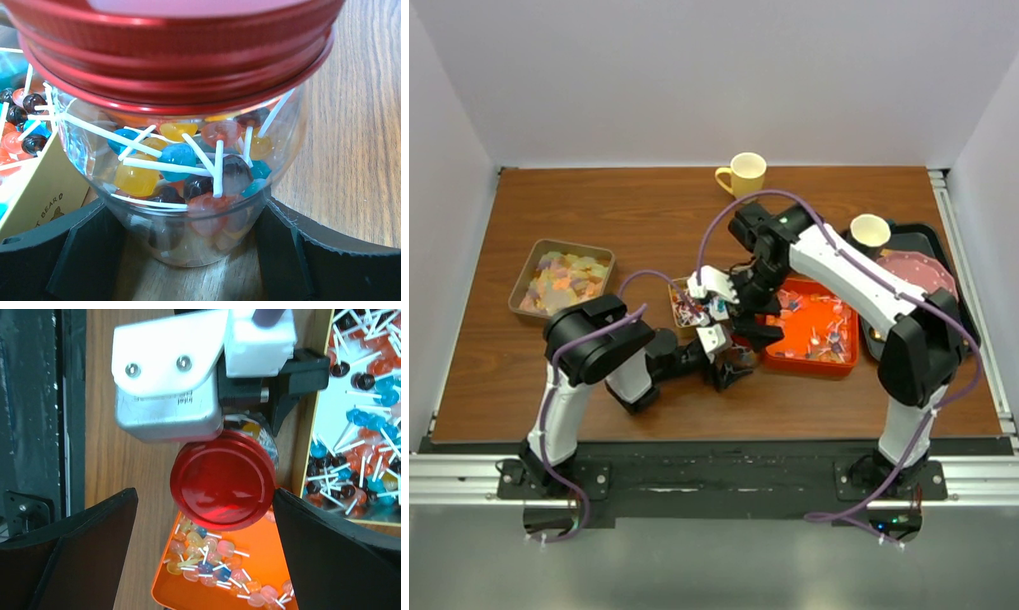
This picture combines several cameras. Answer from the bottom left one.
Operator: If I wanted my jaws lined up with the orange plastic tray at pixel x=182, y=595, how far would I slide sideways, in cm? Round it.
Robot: left by 3
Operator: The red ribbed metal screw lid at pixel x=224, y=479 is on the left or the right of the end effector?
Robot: right
